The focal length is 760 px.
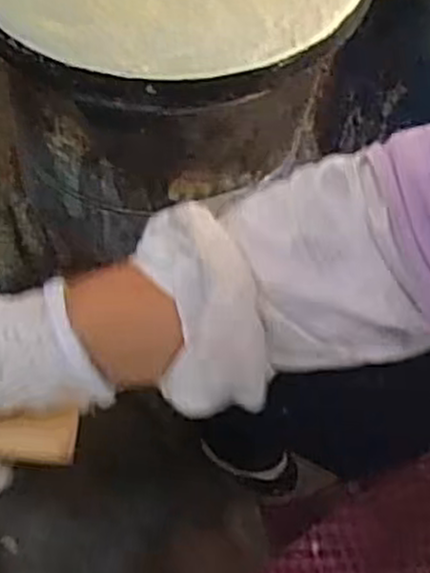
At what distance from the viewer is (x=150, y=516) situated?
44.63 inches

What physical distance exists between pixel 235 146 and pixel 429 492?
1.155 ft

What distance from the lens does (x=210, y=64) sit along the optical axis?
0.59 metres

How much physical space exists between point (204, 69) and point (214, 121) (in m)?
0.07

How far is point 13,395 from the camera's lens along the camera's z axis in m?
0.39

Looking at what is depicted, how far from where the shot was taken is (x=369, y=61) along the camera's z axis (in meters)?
0.91

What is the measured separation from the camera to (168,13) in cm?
60.1

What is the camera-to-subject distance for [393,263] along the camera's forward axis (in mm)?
376

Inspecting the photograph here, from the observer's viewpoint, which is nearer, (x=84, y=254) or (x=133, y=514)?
(x=84, y=254)

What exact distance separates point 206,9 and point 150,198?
0.25 metres

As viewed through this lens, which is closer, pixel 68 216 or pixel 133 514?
pixel 68 216

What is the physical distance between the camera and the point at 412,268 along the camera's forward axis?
0.38 meters

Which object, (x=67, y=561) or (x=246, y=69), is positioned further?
(x=67, y=561)

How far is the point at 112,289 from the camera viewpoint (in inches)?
15.61

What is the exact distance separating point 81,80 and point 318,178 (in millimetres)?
271

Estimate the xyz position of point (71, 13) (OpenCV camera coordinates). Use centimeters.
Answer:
(-11.8, -22.6, 59.6)

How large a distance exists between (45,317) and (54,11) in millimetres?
323

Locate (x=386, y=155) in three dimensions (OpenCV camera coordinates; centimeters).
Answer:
(8.8, -6.8, 39.3)

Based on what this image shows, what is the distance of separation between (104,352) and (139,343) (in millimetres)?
19

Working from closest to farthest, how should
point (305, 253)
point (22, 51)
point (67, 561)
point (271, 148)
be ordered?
point (305, 253), point (22, 51), point (271, 148), point (67, 561)

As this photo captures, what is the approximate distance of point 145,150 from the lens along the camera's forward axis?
2.213 ft

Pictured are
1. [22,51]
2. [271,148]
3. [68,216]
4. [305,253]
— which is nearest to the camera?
[305,253]

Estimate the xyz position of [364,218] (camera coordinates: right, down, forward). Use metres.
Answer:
(0.072, -0.034, 0.377)
